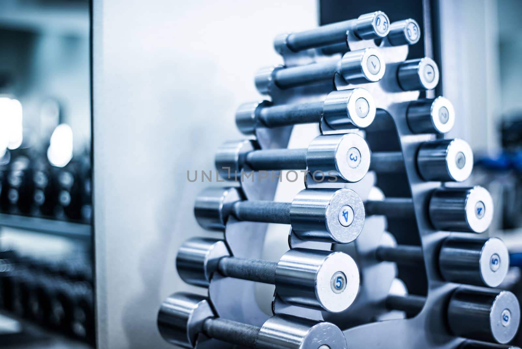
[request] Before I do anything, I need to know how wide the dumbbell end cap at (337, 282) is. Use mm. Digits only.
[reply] 74
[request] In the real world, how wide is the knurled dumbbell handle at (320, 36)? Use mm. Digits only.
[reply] 27
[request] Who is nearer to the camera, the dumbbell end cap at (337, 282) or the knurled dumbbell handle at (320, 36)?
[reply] dumbbell end cap
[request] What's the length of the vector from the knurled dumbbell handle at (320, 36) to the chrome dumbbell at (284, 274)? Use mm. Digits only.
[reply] 361
